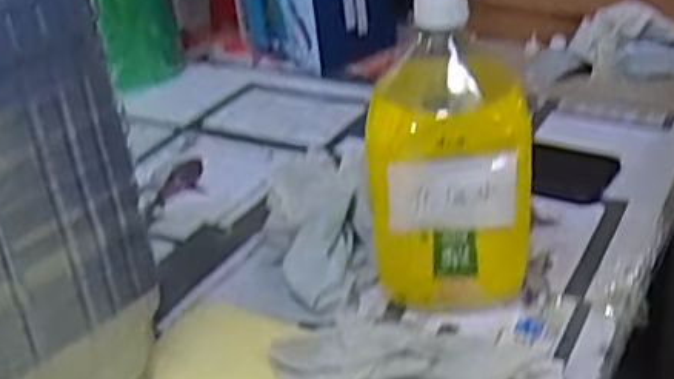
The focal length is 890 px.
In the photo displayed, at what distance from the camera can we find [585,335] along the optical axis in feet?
1.742

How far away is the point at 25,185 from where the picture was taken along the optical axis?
0.431 metres

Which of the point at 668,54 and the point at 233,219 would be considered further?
the point at 668,54

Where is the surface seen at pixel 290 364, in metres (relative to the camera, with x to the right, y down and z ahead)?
(-0.026, 0.099, 0.521)

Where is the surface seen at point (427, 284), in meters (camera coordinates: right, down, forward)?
(0.056, 0.058, 0.548)

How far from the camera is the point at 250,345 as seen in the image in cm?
54.8

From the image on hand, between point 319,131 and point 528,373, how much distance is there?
15.48 inches

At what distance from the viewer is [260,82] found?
3.041 feet

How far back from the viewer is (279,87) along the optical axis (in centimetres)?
91.7

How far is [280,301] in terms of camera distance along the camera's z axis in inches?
22.83

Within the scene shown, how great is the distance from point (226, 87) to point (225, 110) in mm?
55

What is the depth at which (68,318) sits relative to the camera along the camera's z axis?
1.543 feet

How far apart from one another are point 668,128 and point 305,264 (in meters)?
0.389

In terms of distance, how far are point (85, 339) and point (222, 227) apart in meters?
0.224

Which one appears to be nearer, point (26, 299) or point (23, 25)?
point (23, 25)

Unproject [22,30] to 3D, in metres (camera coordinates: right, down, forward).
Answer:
(-0.137, -0.070, 0.407)

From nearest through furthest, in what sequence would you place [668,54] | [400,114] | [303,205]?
[400,114] → [303,205] → [668,54]

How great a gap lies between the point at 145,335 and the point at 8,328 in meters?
0.092

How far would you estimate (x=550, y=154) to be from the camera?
2.431ft

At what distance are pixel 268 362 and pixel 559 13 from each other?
1.876 feet

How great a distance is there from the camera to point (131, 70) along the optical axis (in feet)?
3.158

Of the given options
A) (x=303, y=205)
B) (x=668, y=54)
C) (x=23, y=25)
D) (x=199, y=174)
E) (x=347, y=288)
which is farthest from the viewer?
(x=668, y=54)

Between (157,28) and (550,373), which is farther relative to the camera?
(157,28)
